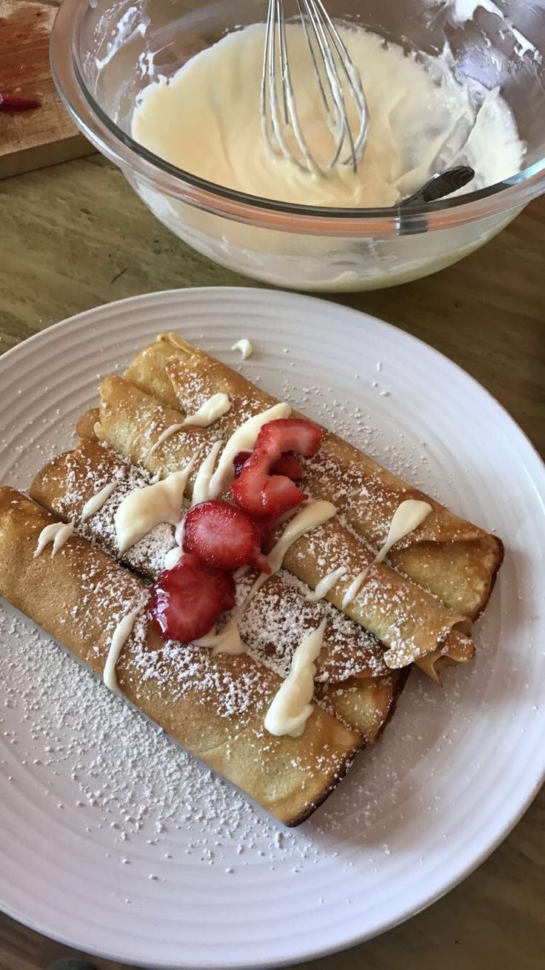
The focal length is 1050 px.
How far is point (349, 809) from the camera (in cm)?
35.7
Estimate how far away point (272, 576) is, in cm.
38.7
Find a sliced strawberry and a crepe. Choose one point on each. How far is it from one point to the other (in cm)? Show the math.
Sliced strawberry: pixel (263, 463), depth ≈ 38.4 cm
Crepe: pixel (310, 553), depth ≈ 38.6 cm
Gap in the image plane ≈ 3.7 cm
Depth gap = 38.6 - 38.4 = 0.2 cm
Straight-line distance = √(gap in the image plane² + depth gap²) = √(3.7² + 0.2²) = 3.7 cm
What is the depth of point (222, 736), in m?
0.359
